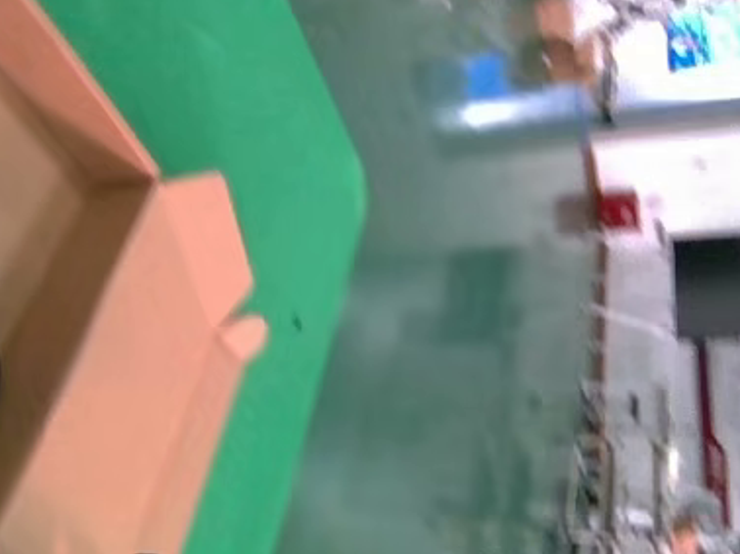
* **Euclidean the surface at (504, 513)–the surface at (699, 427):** 2.10 m
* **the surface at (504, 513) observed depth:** 3.95 m
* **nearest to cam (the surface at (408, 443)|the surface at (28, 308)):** The surface at (28, 308)
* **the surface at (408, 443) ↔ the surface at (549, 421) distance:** 2.25 m
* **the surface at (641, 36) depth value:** 5.17 m
